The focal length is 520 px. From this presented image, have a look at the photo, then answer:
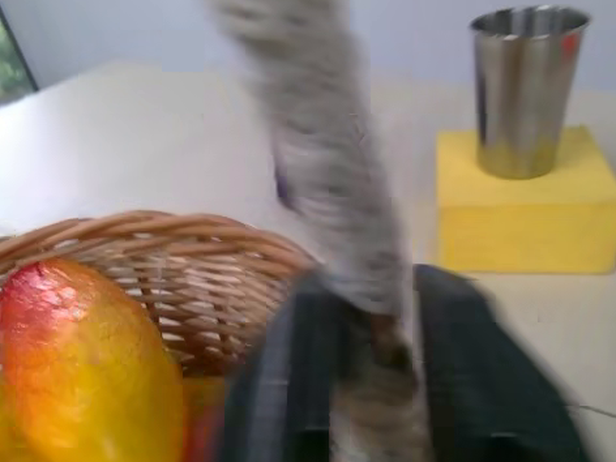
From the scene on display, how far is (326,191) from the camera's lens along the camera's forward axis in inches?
2.69

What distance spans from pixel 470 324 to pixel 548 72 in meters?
0.243

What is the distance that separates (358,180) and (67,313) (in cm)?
14.1

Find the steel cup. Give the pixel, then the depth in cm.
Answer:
(522, 86), 27.4 cm

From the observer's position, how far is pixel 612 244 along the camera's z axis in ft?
0.900

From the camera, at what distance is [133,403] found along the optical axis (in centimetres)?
16.2

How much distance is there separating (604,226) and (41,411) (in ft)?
0.905

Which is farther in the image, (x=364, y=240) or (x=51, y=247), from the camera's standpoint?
(x=51, y=247)

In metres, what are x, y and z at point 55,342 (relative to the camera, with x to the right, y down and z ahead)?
(-0.082, 0.036, 0.167)

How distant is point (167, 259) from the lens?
0.218 metres

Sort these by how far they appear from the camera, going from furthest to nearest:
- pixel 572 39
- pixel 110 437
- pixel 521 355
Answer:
pixel 572 39 > pixel 110 437 > pixel 521 355

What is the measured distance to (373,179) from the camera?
0.071 metres

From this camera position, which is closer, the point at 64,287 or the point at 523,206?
the point at 64,287

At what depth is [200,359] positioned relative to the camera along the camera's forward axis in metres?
0.235

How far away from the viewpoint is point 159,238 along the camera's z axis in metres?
0.212

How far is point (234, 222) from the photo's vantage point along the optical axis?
205 millimetres

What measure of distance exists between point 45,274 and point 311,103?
157 mm

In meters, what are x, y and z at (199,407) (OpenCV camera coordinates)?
(-0.042, 0.068, 0.194)
